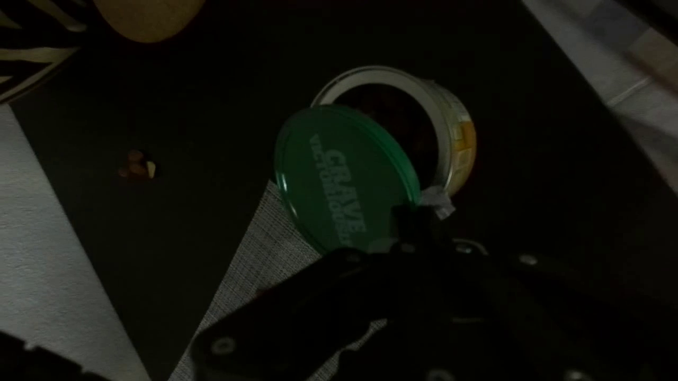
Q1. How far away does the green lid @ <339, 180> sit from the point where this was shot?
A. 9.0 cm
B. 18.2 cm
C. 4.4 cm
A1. B. 18.2 cm

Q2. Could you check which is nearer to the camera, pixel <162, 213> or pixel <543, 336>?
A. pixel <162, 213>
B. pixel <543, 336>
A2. B. pixel <543, 336>

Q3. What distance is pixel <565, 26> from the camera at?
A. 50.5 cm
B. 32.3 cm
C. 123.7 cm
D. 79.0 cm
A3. D. 79.0 cm

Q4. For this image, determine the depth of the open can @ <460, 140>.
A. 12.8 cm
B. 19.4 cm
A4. B. 19.4 cm

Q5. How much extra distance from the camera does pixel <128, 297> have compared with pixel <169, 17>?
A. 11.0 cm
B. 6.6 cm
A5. A. 11.0 cm

